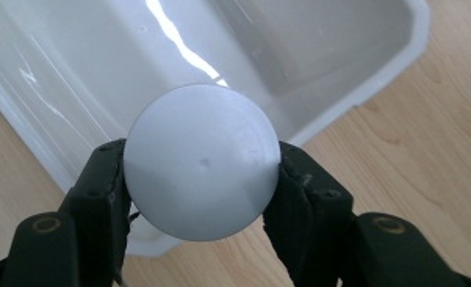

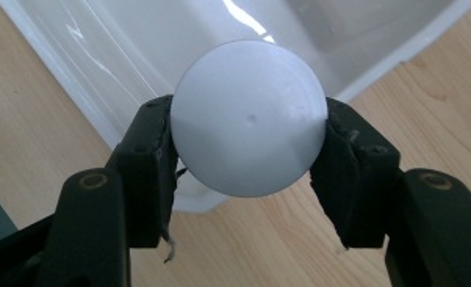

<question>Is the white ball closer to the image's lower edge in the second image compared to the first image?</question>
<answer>no</answer>
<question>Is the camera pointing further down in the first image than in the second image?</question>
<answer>no</answer>
